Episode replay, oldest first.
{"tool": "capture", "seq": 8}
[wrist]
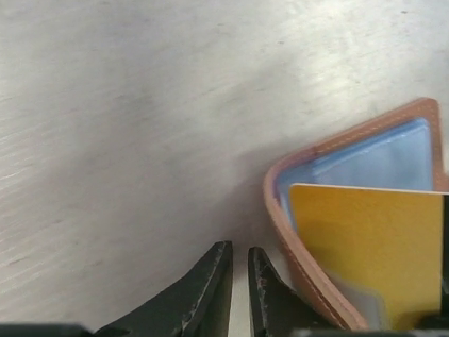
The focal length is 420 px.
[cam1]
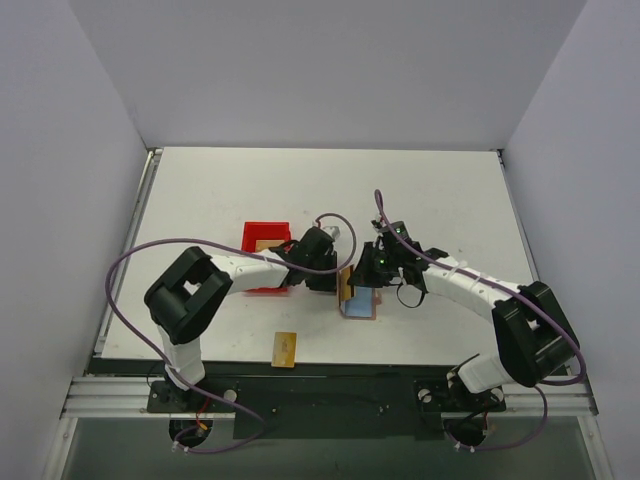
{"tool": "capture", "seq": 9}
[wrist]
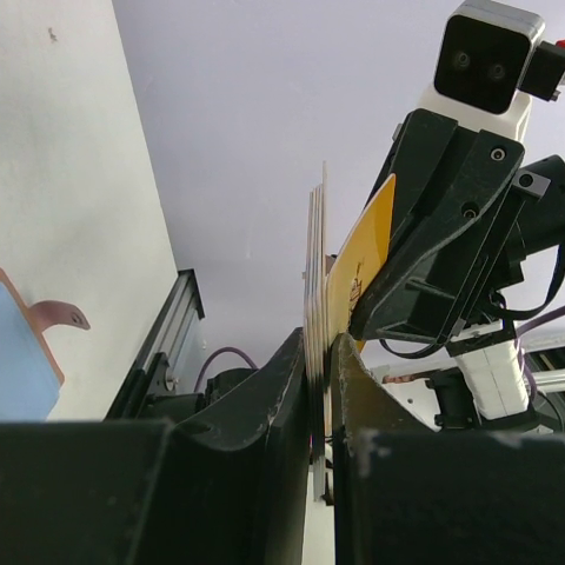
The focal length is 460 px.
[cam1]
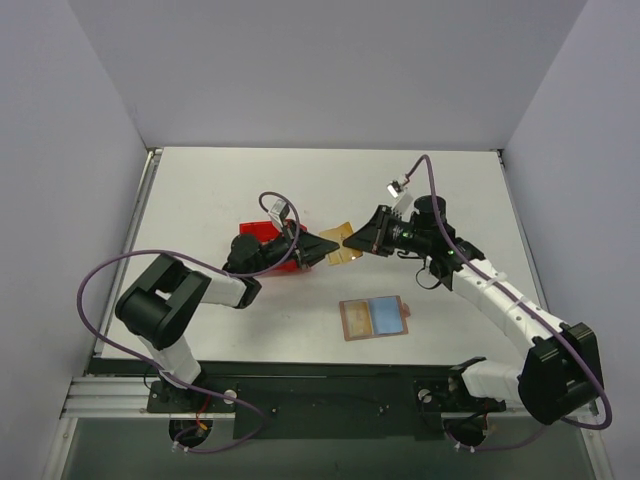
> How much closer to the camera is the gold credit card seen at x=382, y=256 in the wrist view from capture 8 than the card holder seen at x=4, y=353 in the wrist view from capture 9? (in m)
0.182 meters.
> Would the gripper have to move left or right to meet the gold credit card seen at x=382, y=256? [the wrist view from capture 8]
Right.
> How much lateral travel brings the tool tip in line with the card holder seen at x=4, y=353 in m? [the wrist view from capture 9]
Left by 0.201 meters.
